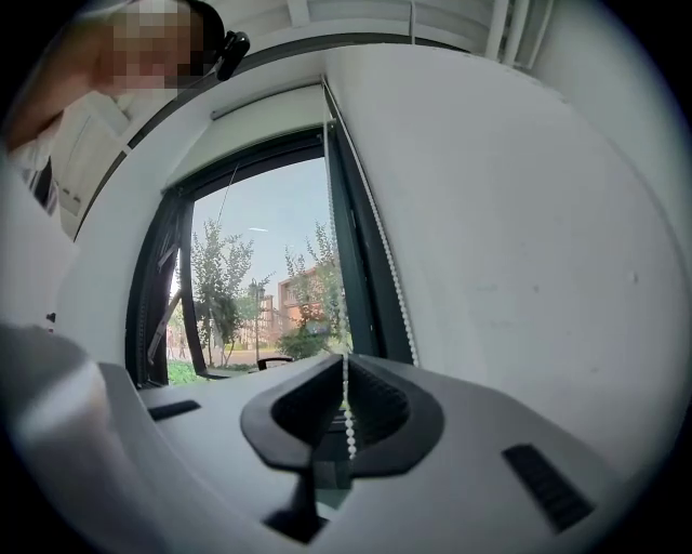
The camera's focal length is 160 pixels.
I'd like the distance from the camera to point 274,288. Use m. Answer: 0.500 metres
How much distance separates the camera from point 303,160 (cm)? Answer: 52.1 centimetres
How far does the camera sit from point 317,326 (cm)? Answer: 47.7 centimetres
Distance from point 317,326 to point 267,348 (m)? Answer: 0.189 metres
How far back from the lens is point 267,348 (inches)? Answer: 18.7 inches
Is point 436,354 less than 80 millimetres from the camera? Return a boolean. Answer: false
